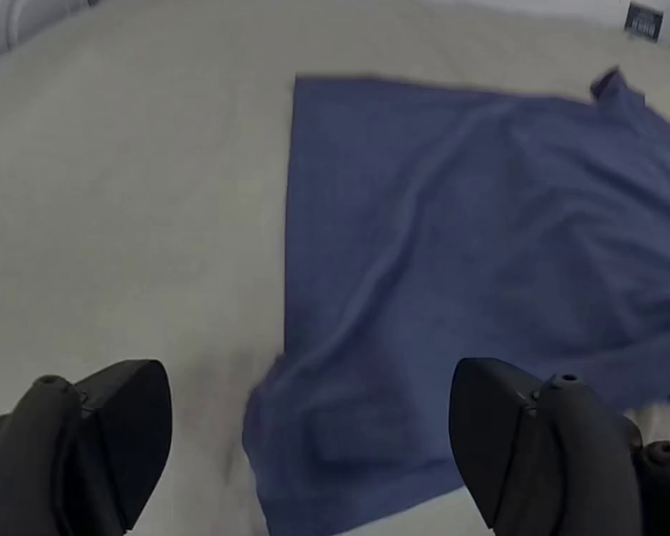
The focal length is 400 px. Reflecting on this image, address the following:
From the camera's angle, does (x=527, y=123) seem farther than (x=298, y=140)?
Yes

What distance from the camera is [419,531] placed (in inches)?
7.65

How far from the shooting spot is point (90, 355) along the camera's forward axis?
0.229 metres

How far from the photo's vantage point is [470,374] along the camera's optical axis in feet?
0.368

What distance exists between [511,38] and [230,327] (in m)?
0.812

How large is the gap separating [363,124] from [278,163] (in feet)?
0.358

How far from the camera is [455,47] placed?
24.30 inches

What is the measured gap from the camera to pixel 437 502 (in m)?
0.204

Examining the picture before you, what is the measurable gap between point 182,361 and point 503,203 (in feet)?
0.943

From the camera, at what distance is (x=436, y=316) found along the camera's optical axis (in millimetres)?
271

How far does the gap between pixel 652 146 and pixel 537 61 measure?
290mm

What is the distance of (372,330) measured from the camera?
0.858 ft

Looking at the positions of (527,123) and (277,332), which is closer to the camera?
(277,332)

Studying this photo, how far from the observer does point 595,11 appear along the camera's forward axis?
979 millimetres

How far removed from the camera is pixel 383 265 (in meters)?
0.291

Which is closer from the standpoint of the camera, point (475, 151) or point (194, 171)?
point (194, 171)

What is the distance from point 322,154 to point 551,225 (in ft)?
0.727

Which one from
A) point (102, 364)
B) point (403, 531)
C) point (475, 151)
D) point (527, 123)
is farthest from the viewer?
point (527, 123)

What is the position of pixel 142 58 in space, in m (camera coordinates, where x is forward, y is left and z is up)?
(0.497, 0.290, 0.302)

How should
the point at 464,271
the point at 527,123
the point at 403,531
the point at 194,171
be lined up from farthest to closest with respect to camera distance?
the point at 527,123 → the point at 194,171 → the point at 464,271 → the point at 403,531

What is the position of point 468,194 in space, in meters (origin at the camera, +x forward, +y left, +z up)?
(0.345, -0.120, 0.062)

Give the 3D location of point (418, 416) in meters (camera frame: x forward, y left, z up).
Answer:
(0.228, -0.049, -0.089)

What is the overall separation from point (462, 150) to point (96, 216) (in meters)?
0.350
